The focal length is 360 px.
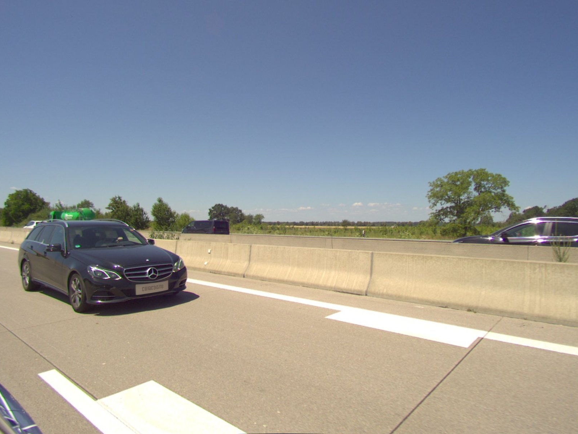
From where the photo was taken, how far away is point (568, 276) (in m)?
5.12

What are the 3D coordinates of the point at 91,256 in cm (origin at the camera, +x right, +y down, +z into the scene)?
(-461, 90, 838)

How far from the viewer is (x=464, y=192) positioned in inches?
2122

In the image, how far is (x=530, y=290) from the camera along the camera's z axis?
210 inches

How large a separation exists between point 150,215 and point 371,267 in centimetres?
5436

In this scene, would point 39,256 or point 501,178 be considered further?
point 501,178

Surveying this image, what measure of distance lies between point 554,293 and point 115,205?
82.4 m

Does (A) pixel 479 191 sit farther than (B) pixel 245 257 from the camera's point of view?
Yes

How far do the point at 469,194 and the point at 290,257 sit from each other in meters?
52.4

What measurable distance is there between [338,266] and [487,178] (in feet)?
175

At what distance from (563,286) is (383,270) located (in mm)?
2736

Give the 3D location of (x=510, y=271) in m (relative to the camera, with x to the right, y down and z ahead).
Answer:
(3.41, 0.81, 5.57)

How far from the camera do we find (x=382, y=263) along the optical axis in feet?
22.9

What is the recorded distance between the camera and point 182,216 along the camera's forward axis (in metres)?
54.6

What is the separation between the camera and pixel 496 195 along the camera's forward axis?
176ft

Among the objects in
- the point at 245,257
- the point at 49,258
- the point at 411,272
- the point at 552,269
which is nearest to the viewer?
the point at 552,269

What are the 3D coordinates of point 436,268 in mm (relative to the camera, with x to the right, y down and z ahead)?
(2570, 876, 6301)

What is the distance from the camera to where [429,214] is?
60955 mm

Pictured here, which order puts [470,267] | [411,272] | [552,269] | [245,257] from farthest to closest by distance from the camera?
[245,257] > [411,272] > [470,267] > [552,269]

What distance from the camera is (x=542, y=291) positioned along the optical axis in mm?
5315

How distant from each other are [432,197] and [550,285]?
54.0m

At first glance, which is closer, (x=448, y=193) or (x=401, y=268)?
(x=401, y=268)

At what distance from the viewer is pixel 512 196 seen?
174 ft
